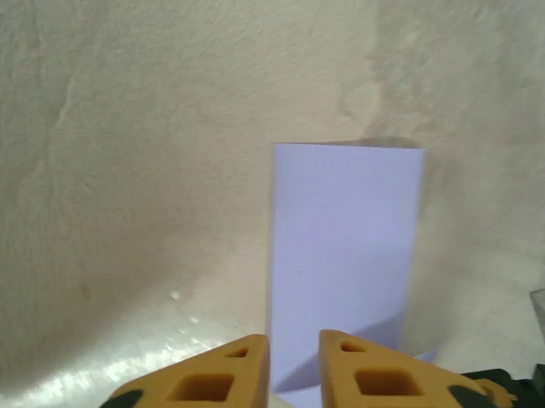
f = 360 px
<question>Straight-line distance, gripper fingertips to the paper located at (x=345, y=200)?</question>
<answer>It measures 77 mm.</answer>
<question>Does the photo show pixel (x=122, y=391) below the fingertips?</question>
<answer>Yes.</answer>
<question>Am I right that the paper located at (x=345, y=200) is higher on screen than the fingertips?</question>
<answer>Yes.</answer>
